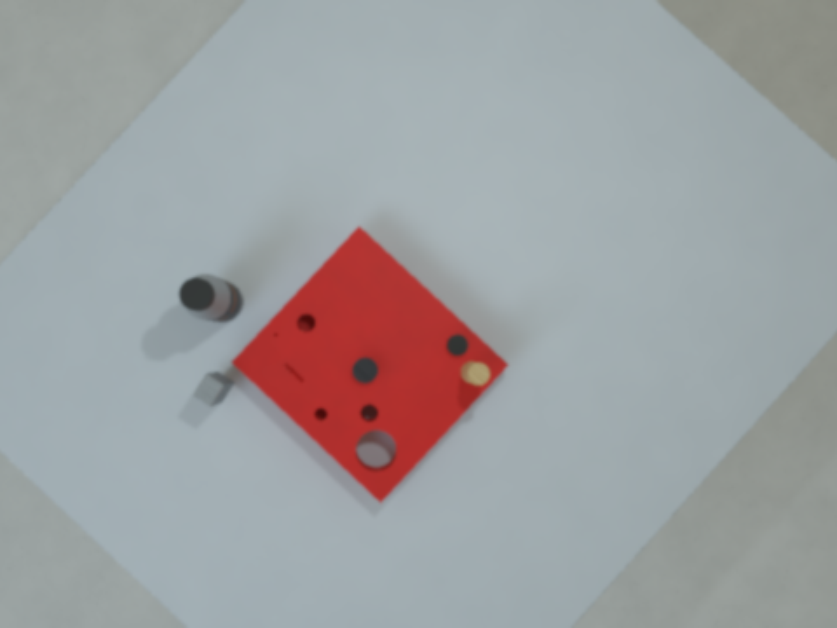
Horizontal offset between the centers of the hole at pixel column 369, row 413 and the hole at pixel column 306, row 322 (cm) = 11.1
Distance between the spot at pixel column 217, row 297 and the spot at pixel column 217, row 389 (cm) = 10.1
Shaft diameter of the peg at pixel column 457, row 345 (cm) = 2.2
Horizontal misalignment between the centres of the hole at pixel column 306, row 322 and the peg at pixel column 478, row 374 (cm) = 17.3
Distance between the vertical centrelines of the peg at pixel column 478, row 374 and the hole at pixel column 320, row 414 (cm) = 15.6
